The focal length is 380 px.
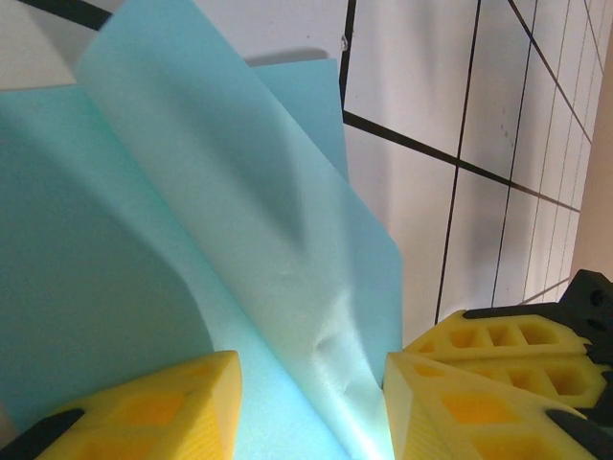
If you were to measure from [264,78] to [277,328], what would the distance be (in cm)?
6.4

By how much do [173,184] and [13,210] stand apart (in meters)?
0.03

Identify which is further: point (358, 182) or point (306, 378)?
point (358, 182)

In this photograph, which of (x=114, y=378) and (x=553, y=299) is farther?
(x=553, y=299)

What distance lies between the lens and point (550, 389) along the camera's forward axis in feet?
0.37

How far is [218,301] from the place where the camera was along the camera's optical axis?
93mm

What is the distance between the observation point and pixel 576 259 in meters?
0.59

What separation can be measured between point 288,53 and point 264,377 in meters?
0.09

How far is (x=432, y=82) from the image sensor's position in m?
0.16

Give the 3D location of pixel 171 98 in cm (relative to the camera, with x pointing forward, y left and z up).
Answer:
(7.1, 2.5, 2.5)

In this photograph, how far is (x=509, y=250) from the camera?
0.946 feet

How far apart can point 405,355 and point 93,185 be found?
75 millimetres

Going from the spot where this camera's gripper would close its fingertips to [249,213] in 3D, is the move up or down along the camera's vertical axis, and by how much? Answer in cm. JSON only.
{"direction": "up", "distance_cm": 3.8}

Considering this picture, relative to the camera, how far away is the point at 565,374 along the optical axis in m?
0.12

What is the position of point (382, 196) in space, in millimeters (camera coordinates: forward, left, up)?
(143, -29, 13)

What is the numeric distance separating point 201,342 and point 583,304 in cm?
14.6

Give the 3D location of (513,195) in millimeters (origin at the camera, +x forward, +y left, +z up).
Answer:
(277, -154, 27)

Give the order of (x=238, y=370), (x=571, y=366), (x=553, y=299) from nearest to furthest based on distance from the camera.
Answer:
(x=238, y=370), (x=571, y=366), (x=553, y=299)

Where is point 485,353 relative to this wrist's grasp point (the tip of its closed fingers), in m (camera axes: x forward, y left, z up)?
(0.033, -0.059, -0.007)

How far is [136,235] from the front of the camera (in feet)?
0.25

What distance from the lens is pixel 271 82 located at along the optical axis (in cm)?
9.6

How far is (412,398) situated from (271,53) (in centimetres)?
8.5

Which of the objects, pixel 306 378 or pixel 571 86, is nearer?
pixel 306 378

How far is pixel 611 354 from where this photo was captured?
0.395 ft

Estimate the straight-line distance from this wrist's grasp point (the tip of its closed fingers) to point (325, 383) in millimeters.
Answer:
19

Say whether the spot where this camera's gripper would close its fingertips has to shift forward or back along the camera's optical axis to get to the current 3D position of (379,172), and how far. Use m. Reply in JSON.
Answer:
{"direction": "forward", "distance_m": 0.045}

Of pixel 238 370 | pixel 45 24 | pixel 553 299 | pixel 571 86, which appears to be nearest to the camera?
pixel 45 24
